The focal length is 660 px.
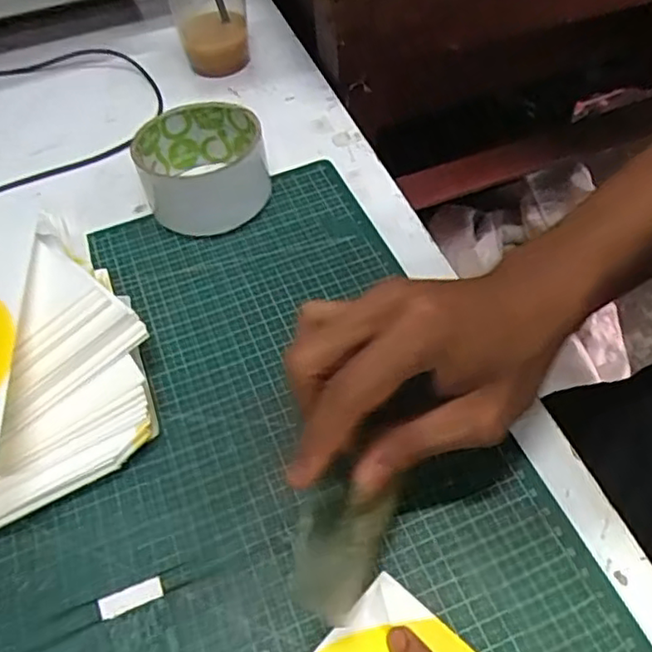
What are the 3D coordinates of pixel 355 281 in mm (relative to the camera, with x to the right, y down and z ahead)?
(17, -27, 395)

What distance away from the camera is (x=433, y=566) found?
29.3 cm

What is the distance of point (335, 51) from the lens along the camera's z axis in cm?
50.8

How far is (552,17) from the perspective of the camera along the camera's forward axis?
545 mm

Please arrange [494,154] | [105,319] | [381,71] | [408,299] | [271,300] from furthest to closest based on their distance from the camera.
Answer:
[494,154] → [381,71] → [271,300] → [105,319] → [408,299]

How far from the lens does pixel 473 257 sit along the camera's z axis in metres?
1.166

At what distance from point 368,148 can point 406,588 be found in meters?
0.307

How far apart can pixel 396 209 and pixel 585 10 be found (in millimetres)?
283

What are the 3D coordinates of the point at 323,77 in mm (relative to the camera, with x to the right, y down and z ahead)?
(-2, -204, 540)

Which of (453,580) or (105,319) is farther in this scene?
(105,319)

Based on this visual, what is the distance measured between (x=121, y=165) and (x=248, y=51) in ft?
0.559

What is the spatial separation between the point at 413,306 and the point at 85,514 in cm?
18.9

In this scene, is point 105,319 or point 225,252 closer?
point 105,319

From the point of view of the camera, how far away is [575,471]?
316 mm

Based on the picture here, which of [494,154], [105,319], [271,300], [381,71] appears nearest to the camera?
[105,319]

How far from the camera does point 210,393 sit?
0.357 metres

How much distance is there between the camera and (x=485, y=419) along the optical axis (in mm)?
275

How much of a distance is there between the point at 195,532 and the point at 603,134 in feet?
3.420

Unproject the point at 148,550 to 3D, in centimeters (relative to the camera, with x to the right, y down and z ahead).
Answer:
(-8.2, 10.4, 30.8)

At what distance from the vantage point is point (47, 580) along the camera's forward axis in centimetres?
30.3

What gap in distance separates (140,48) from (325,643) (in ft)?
1.719

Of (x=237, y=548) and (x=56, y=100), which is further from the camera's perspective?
(x=56, y=100)

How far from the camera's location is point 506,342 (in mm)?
274
